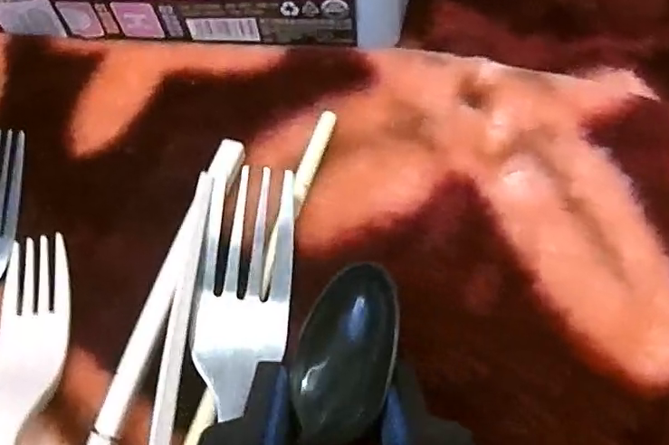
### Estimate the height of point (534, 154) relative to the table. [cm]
0.0 centimeters

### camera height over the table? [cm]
13.2 centimeters

